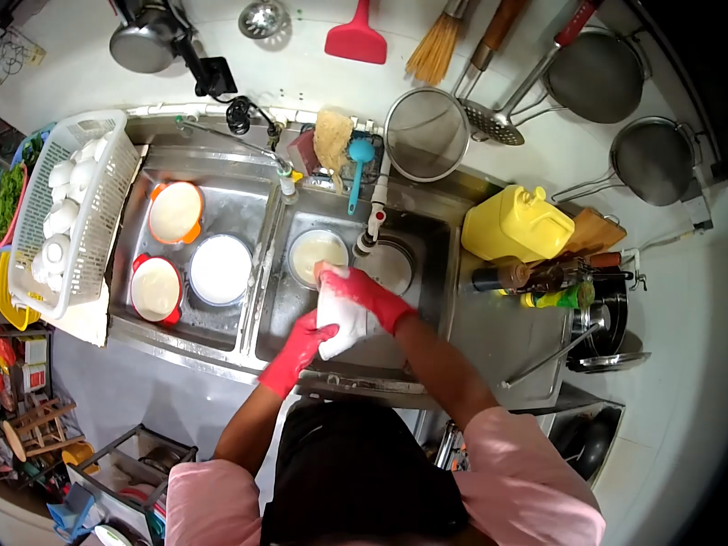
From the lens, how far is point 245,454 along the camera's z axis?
35.7cm

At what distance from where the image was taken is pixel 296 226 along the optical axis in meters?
0.880

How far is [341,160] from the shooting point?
1.892 ft

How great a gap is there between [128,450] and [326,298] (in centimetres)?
171.0

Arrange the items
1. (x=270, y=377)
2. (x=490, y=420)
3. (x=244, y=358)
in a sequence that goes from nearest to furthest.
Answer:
(x=490, y=420), (x=270, y=377), (x=244, y=358)

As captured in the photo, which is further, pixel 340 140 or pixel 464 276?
pixel 464 276

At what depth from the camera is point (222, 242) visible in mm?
1123

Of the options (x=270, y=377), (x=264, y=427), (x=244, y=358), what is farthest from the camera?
(x=244, y=358)

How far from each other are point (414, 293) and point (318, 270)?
449 mm

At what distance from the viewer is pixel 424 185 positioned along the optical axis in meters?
0.752

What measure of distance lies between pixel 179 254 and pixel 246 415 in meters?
0.568

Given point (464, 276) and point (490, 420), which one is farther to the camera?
point (464, 276)

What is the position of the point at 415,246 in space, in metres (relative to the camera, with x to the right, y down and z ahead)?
(0.175, -0.087, 0.932)

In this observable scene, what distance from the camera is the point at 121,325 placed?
0.572 metres

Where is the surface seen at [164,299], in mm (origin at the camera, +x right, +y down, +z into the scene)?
(-633, 84, 724)

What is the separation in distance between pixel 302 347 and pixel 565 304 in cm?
64.5

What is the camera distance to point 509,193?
548 millimetres

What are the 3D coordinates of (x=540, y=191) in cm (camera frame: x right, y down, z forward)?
(34.6, -15.6, 44.8)

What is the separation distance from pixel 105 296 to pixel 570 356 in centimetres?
165.3

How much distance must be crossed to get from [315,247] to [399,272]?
0.296 metres

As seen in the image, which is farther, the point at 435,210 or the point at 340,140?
the point at 435,210

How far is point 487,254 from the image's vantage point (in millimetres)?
720

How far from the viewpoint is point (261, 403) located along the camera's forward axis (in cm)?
41.9
